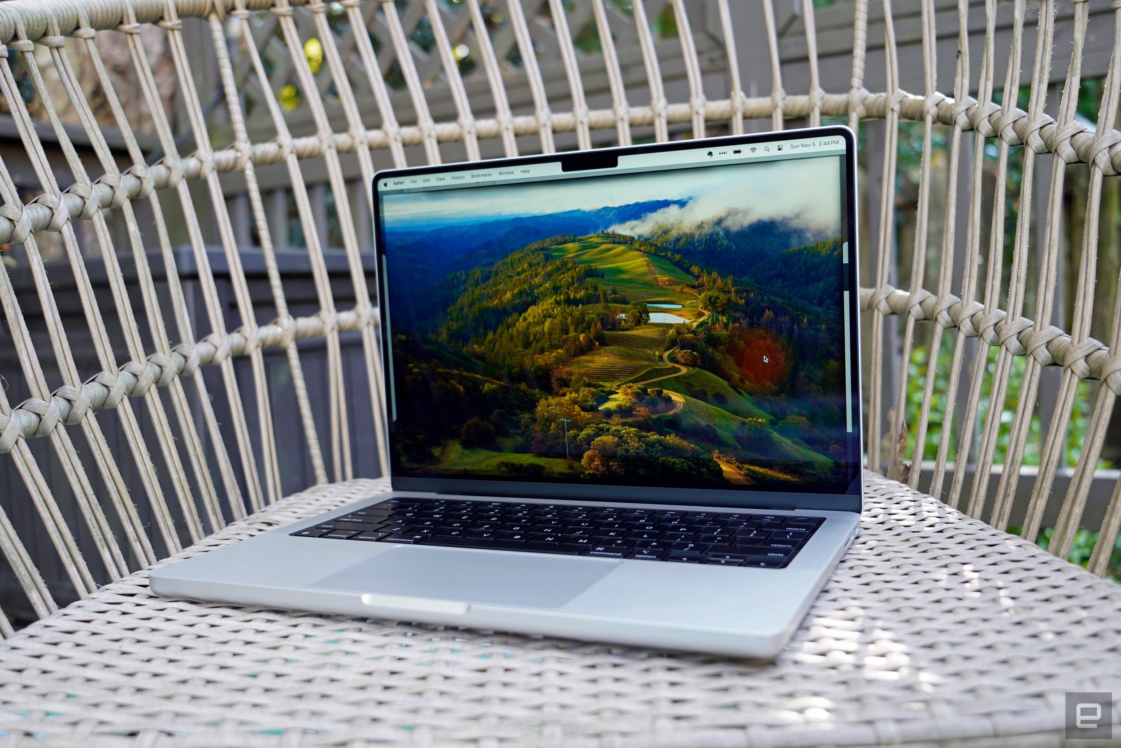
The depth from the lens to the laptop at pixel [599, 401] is 64.1 centimetres.
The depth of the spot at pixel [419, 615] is 48.5 centimetres.
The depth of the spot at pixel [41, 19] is 63.4 centimetres.
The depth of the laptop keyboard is 57.3 centimetres.
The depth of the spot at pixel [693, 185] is 61.8 centimetres.
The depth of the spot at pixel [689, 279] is 61.7 centimetres.
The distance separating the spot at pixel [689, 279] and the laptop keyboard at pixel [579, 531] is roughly 15.5 centimetres.
